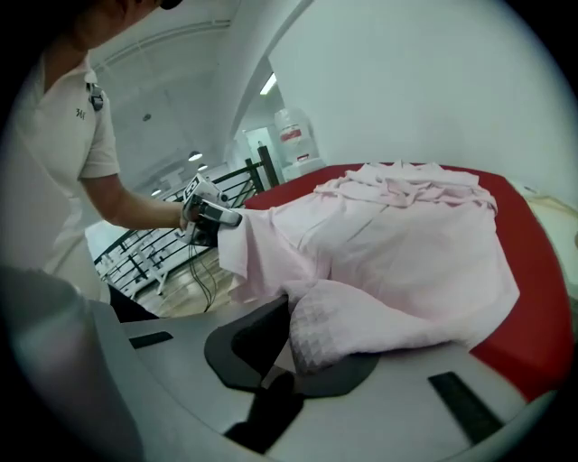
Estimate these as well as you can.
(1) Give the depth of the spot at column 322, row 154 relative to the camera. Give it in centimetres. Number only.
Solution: 111
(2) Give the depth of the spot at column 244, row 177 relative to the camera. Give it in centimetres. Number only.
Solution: 319
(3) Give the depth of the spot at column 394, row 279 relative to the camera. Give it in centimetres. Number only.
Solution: 14
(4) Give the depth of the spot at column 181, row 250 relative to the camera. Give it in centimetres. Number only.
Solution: 216
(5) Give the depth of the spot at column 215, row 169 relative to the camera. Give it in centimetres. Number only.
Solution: 511
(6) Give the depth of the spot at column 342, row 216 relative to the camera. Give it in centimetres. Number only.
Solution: 30
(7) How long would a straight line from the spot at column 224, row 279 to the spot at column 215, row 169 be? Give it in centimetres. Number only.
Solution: 553
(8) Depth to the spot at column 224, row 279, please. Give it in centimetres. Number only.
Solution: 140
